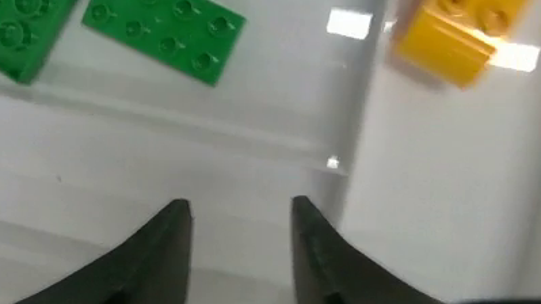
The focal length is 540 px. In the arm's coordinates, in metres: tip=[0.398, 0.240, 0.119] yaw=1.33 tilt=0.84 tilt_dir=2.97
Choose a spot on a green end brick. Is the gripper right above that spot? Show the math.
Green end brick: pixel (170, 23)
Going straight down, the gripper lands at: (263, 176)
Error right in the image ≈ -0.038 m
Error up in the image ≈ 0.065 m
Image right, in the arm's axes = (cos(yaw), sin(yaw)) = (cos(1.33), sin(1.33)) = (0.238, 0.971)
Image up, in the arm's axes = (-sin(yaw), cos(yaw)) = (-0.971, 0.238)
Move = error right × image right + error up × image up = -0.038 × (0.238, 0.971) + 0.065 × (-0.971, 0.238) = (-0.072, -0.021) m
Goal = tip + move = (0.398, 0.240) + (-0.072, -0.021) = (0.326, 0.219) m
Length of the move = √((-0.072)² + (-0.021)²) = 0.075 m
Lined up (within 0.02 m)? 0.075 ≥ 0.02, so no
